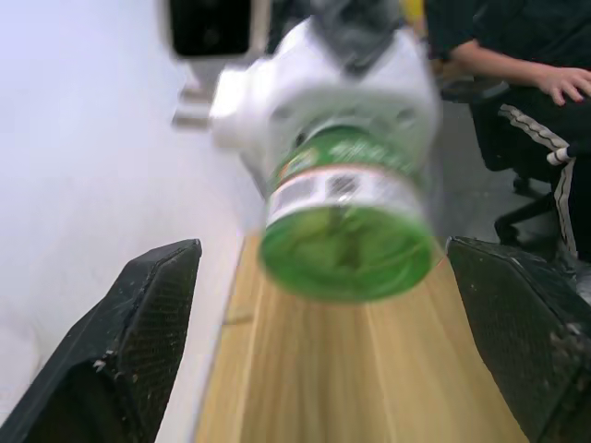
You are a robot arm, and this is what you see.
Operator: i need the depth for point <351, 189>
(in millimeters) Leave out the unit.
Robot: 87
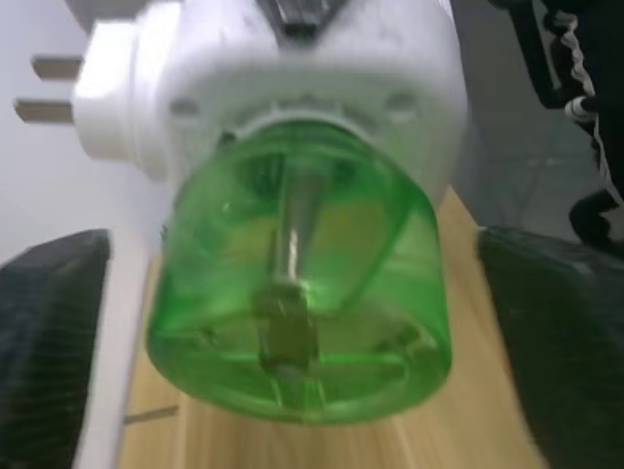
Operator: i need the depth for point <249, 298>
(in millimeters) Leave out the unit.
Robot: 86
